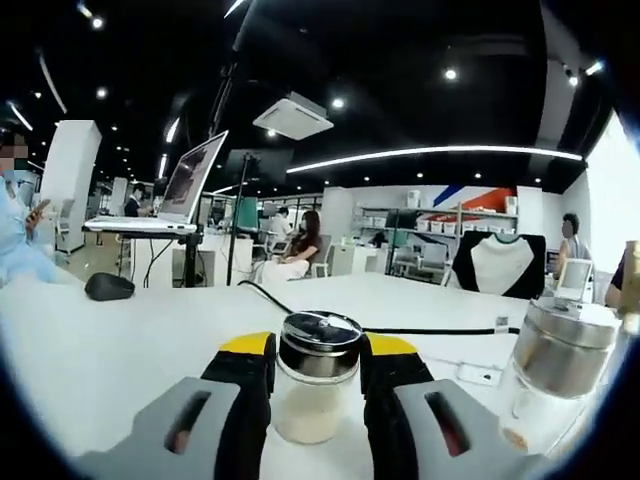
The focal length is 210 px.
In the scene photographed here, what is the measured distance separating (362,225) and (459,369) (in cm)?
522.3

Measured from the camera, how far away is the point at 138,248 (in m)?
1.253

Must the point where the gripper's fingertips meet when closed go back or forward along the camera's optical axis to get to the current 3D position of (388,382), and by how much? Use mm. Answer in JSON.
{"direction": "back", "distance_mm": 68}

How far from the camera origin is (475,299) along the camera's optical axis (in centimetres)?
49.7

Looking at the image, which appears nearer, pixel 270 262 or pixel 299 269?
pixel 270 262

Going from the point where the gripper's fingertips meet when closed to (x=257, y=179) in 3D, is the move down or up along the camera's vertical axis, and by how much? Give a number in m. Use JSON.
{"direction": "up", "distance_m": 0.553}

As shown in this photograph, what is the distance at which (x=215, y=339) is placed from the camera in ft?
0.679

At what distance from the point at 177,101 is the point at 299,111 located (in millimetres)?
2254

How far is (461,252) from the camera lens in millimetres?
804

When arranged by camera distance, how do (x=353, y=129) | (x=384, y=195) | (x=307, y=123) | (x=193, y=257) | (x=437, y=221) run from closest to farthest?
(x=193, y=257) → (x=307, y=123) → (x=353, y=129) → (x=437, y=221) → (x=384, y=195)

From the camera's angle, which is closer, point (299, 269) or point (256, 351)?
point (256, 351)

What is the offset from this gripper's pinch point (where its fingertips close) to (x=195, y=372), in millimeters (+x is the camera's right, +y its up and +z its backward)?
(-122, -65, -11)

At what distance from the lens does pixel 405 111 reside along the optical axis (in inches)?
102.61

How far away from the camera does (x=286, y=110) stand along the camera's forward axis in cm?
243.9

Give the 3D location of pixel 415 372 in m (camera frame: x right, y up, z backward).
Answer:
(0.037, -0.051, -0.063)

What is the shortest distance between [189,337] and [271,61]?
2.888m

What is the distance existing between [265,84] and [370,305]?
287.5 cm

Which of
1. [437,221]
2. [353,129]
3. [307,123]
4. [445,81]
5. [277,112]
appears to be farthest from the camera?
[437,221]

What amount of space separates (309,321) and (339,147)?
14.991 ft

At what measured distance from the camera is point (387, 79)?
2.016 metres

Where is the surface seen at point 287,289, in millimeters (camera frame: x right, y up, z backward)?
(-72, -117, -481)

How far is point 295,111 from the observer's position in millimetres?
2451

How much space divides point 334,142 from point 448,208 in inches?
116.99

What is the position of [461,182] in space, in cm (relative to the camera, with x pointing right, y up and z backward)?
(337.8, 134.0, -401.4)

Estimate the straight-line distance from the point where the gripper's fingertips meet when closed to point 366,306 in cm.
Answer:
31.7

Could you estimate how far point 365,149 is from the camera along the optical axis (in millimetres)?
4092

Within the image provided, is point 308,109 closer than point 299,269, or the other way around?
point 299,269
